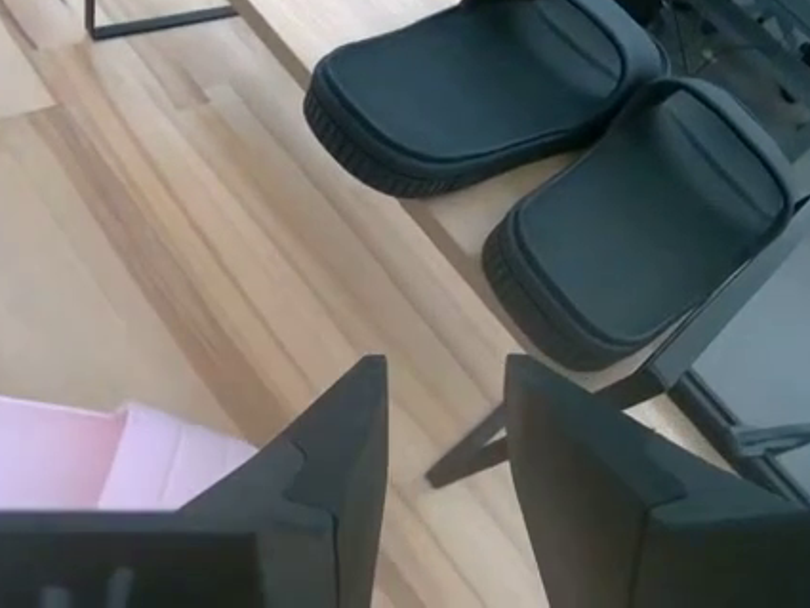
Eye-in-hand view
finger alignment to the pink slide located at column 0, row 456: left: 19.5 cm, down: 12.7 cm
the pink slide located at column 0, row 456 forward separation from fingertips along the tool axis: 14.0 cm
